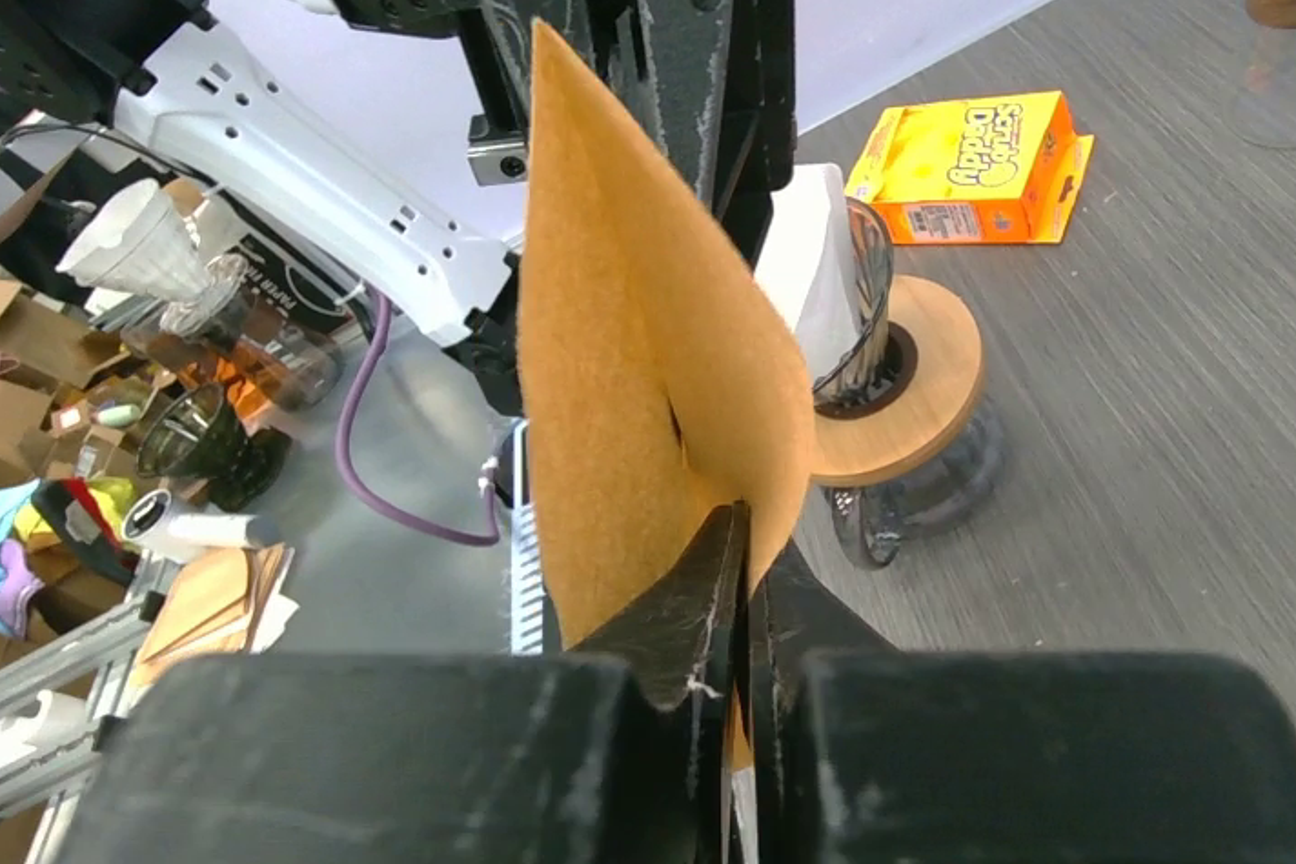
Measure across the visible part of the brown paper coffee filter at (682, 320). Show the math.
Physical span ≈ 3.7 cm
Edges: (519, 338), (774, 311)
Span in pixels = √((774 - 519)² + (338 - 311)²) = 256 px
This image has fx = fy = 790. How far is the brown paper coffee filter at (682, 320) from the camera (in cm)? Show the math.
Distance from the camera = focal length · physical span / span in pixels = 790 · 3.7 / 256 = 11.4 cm
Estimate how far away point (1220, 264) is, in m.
0.454
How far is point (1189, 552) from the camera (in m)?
0.377
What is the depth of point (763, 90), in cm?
16.8
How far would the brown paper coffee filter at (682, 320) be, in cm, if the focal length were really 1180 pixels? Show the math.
Distance from the camera = focal length · physical span / span in pixels = 1180 · 3.7 / 256 = 17.1 cm
